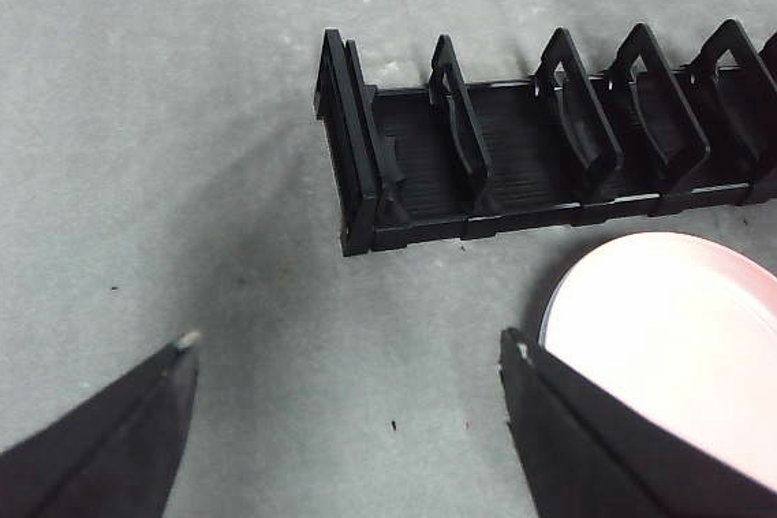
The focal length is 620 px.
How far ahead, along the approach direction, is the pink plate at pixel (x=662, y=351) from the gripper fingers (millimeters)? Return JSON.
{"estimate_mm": 230}

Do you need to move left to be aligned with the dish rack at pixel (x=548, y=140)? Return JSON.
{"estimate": false}

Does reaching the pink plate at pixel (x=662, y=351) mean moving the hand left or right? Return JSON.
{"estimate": "right"}

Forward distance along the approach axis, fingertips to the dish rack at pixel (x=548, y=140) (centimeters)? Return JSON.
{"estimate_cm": 33.0}

